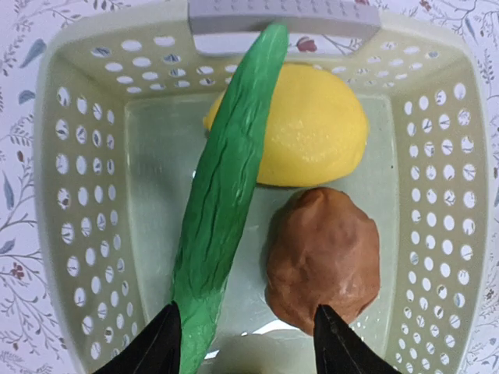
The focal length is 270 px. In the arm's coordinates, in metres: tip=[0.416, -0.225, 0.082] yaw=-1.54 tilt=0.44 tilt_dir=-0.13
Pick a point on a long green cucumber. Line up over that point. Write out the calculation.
Long green cucumber: at (224, 182)
Spot straight below the gripper: (239, 261)
Offset right in the picture ≈ -0.008 m
Offset up in the picture ≈ 0.052 m
Picture right, in the arm's axes = (cos(yaw), sin(yaw)) = (cos(-1.54), sin(-1.54)) = (0.031, -1.000)
Picture up, in the arm's axes = (-sin(yaw), cos(yaw)) = (1.000, 0.031)
Move = offset right · picture right + offset up · picture up = -0.008 · (0.031, -1.000) + 0.052 · (1.000, 0.031) = (0.052, 0.010) m
New position = tip + move = (0.416, -0.225) + (0.052, 0.010) = (0.468, -0.215) m
Length of the move = √(0.052² + 0.010²) = 0.053 m
Already lined up (within 0.02 m)? 0.053 ≥ 0.02, so no
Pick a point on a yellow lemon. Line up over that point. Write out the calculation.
Yellow lemon: at (317, 126)
Spot straight below the gripper: (239, 261)
Offset right in the picture ≈ 0.032 m
Offset up in the picture ≈ 0.077 m
Picture right, in the arm's axes = (cos(yaw), sin(yaw)) = (cos(-1.54), sin(-1.54)) = (0.031, -1.000)
Picture up, in the arm's axes = (-sin(yaw), cos(yaw)) = (1.000, 0.031)
Move = offset right · picture right + offset up · picture up = 0.032 · (0.031, -1.000) + 0.077 · (1.000, 0.031) = (0.078, -0.030) m
New position = tip + move = (0.416, -0.225) + (0.078, -0.030) = (0.494, -0.255) m
Length of the move = √(0.078² + (-0.030)²) = 0.084 m
Already lined up (within 0.02 m)? 0.084 ≥ 0.02, so no
